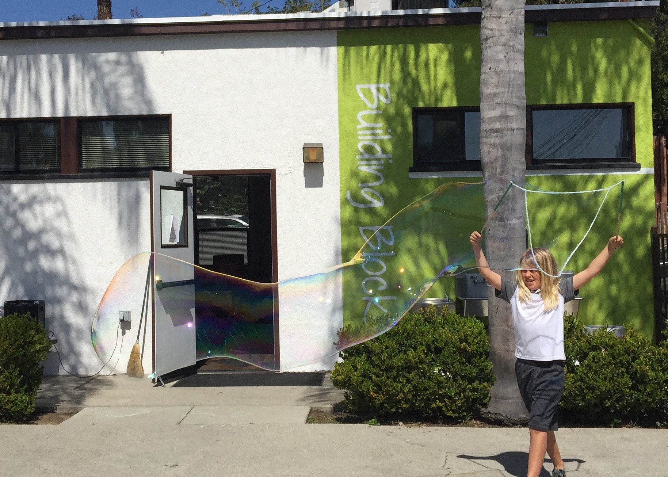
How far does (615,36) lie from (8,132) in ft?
26.4

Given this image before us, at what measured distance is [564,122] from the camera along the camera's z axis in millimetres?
9979

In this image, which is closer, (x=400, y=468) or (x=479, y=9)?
(x=400, y=468)

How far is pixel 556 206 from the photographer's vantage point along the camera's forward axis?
9.26 m

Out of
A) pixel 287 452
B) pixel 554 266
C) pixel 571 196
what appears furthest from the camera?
pixel 571 196

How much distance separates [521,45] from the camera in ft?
24.2

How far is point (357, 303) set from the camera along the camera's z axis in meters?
9.35

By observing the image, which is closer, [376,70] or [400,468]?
[400,468]

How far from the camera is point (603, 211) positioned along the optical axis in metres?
9.79

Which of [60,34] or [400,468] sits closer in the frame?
[400,468]

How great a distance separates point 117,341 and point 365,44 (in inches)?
199

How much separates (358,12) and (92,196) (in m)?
4.21

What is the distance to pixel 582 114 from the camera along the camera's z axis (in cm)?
999

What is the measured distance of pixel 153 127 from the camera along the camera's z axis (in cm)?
1033

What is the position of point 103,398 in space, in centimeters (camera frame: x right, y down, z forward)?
(-262, 182, 882)

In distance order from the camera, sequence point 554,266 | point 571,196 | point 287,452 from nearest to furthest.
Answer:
1. point 554,266
2. point 287,452
3. point 571,196

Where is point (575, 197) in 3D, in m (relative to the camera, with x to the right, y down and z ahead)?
(2.82, -0.48, 8.96)

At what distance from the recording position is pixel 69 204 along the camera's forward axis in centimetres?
1025

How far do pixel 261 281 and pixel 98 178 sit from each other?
3.34 meters

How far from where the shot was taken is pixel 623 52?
9882 millimetres

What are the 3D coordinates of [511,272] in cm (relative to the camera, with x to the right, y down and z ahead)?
(156, 30, 672)

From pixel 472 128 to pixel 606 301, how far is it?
280 centimetres

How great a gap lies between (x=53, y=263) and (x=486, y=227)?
597 cm
